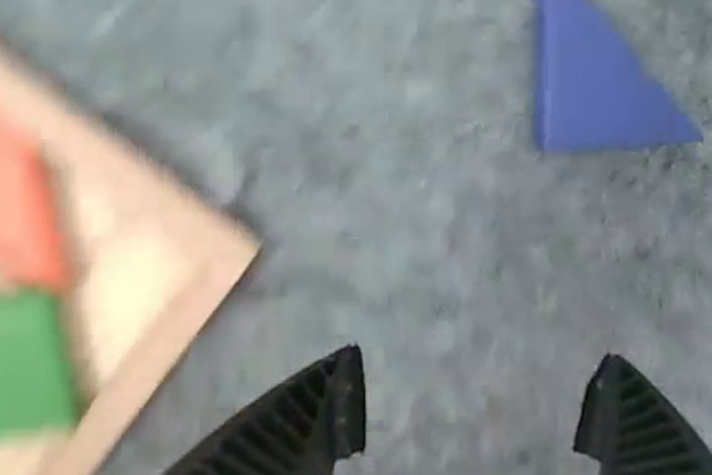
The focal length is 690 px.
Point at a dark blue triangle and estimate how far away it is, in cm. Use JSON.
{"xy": [596, 100], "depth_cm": 18.4}
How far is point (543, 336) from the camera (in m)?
0.207
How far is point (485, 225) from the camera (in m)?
0.195
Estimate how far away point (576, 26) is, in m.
0.178
